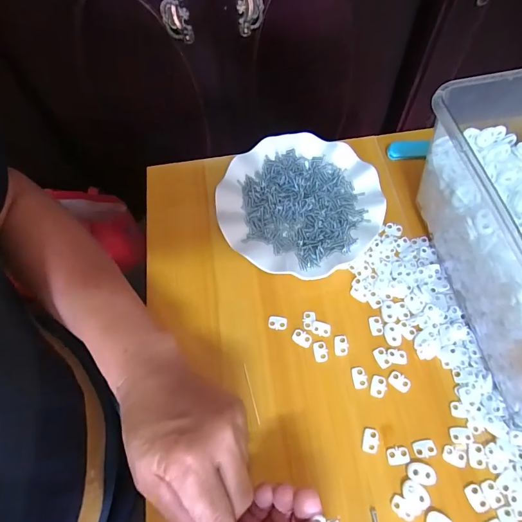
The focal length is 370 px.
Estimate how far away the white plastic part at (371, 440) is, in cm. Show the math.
Edges: (370, 427), (370, 453)
True span ~ 2.3 cm
Span in pixels = 453 - 427 = 26 px
Distance = focal length * true span / span in pixels = 370 * 2.3 / 26 = 32.7 cm
